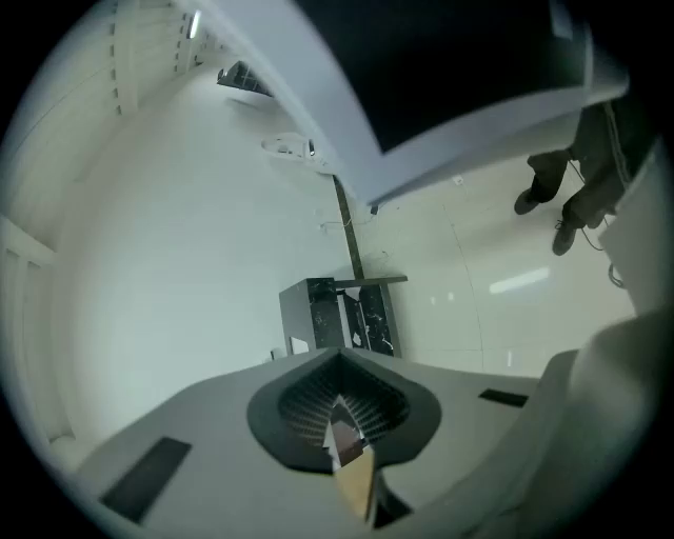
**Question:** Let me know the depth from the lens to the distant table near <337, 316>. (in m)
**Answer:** Approximately 0.878 meters.

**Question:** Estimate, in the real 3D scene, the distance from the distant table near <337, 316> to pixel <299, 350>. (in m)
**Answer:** Approximately 0.399 meters.

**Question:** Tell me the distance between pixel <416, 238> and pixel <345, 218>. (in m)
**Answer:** Approximately 0.970 meters.

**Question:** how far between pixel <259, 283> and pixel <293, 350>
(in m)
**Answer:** Approximately 0.596 meters.

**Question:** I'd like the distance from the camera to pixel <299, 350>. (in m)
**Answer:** Approximately 0.998 meters.

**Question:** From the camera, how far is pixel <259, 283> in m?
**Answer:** Approximately 1.234 meters.

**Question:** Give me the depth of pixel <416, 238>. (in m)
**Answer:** Approximately 1.308 meters.

